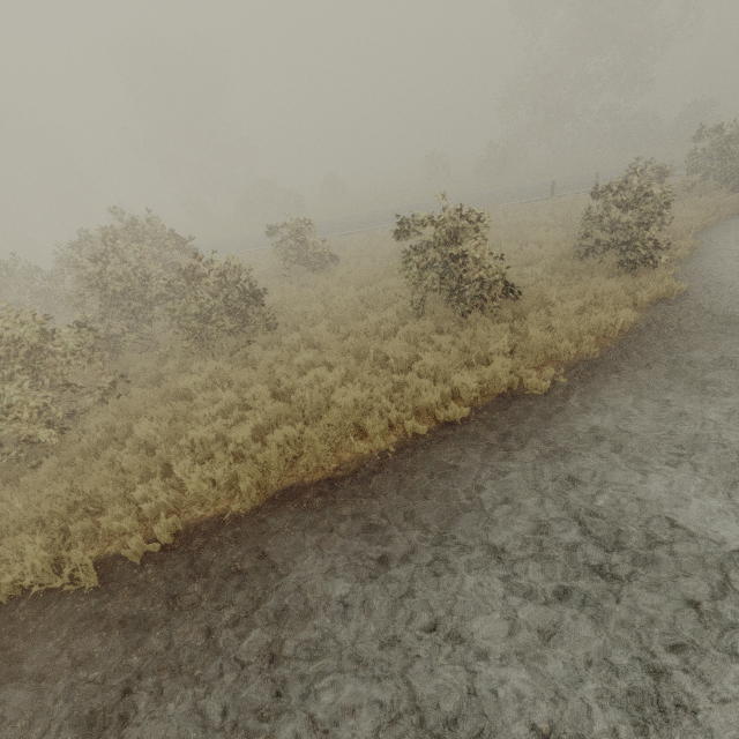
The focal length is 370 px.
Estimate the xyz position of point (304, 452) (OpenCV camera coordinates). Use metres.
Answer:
(-1.03, 1.30, 5.81)

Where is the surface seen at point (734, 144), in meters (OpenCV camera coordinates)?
(14.87, -9.14, 15.04)

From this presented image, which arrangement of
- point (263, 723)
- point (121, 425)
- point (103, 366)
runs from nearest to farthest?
point (263, 723)
point (121, 425)
point (103, 366)

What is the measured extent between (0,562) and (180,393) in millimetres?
3971

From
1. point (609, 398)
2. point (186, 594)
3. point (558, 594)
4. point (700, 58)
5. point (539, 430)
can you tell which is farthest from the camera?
point (700, 58)

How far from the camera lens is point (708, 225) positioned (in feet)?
44.5

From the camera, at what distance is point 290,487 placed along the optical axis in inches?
227

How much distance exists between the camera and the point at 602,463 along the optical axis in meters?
5.32

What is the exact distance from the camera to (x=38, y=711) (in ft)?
12.4

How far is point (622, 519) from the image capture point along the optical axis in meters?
4.59

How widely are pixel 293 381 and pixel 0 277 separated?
43.8 ft

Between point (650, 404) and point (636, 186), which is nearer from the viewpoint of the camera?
point (650, 404)

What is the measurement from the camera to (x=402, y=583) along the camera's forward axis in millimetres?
4309

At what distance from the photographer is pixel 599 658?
11.4ft

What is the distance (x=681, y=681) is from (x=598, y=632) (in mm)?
649

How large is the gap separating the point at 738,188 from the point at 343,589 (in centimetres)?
2189

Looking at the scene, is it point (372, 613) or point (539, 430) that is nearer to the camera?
point (372, 613)

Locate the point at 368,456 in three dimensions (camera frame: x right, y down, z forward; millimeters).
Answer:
(-10, 1436, 6086)

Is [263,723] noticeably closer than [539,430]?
Yes

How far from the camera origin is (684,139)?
32562mm

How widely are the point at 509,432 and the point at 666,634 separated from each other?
3.00 meters

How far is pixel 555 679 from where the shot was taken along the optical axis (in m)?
3.40
